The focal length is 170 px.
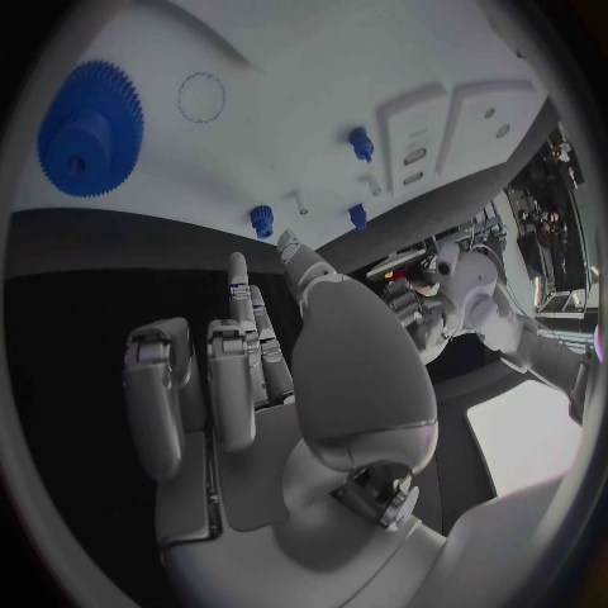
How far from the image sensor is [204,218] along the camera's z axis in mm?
127

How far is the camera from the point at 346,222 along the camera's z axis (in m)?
0.23

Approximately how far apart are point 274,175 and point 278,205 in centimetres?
3.8

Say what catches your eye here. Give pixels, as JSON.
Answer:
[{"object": "blue gear", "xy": [90, 126]}]

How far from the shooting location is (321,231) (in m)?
0.23

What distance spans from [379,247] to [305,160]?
0.40 m

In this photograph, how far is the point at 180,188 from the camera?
0.09 metres

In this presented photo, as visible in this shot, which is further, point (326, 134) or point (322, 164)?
point (322, 164)

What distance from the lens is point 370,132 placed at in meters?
0.09

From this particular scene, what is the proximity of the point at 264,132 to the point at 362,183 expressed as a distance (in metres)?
0.12

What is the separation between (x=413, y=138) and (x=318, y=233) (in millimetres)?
162

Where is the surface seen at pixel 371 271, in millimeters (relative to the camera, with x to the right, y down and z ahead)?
(758, -275, 1680)

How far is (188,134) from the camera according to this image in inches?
2.41

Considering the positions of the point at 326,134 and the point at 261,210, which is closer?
the point at 326,134

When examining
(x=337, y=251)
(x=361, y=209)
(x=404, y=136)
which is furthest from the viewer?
(x=337, y=251)

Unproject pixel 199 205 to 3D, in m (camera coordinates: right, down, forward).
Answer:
(-0.079, -0.062, 0.112)

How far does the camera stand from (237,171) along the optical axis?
99mm

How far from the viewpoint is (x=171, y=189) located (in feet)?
0.28
